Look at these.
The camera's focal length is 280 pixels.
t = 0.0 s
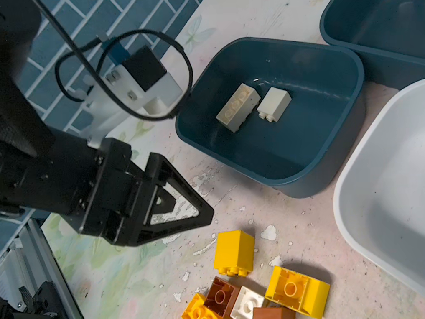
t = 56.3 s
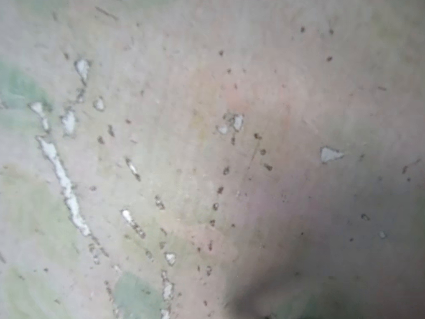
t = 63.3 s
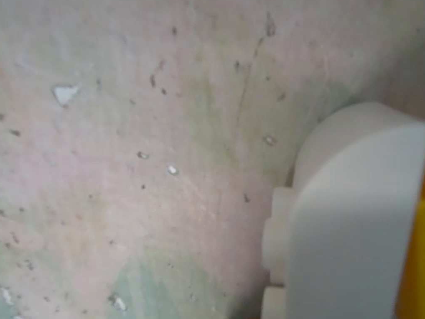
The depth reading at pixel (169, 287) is 94 mm.
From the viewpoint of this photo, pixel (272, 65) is 68 mm away.
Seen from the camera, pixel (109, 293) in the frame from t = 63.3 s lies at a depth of 102 mm.
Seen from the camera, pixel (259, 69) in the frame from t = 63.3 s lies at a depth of 69 mm.
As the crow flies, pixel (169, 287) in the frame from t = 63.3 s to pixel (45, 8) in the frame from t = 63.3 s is 76 mm.
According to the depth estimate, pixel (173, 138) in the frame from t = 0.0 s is 530 mm from the camera.
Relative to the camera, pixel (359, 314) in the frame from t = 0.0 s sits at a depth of 221 mm.
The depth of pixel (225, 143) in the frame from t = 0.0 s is 434 mm.
